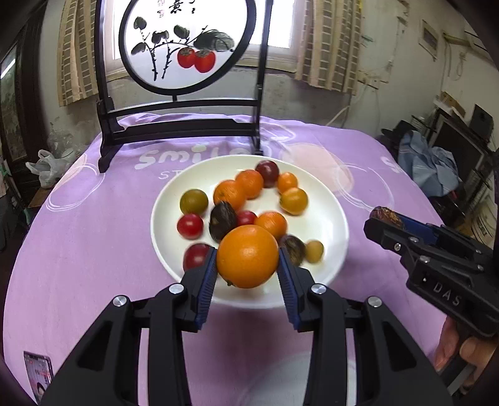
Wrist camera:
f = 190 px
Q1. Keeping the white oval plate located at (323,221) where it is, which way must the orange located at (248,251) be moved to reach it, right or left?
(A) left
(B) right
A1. B

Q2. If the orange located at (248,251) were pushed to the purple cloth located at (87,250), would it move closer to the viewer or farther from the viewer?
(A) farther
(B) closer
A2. A

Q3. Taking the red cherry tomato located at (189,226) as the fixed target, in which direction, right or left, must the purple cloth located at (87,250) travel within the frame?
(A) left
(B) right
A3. B

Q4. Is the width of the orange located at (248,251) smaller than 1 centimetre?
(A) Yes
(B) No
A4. B

